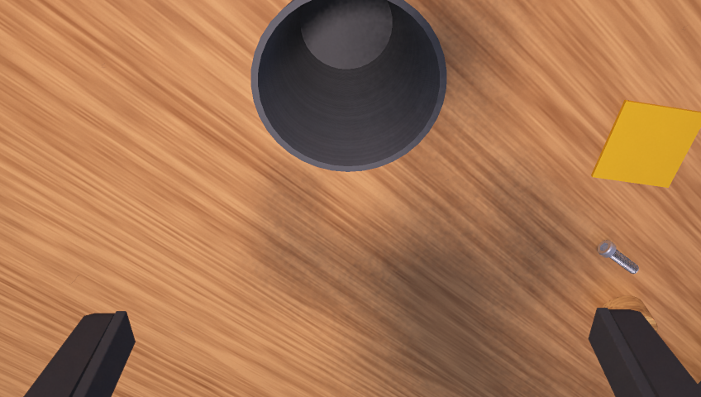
Centering the tool tip on the tile calls for a sideways translation of 19.1 centimetres right.
The side offset from the fingertips to the bolt works out to 18.9 centimetres right.
Relative to the end effector, pixel (586, 188) falls on the right.
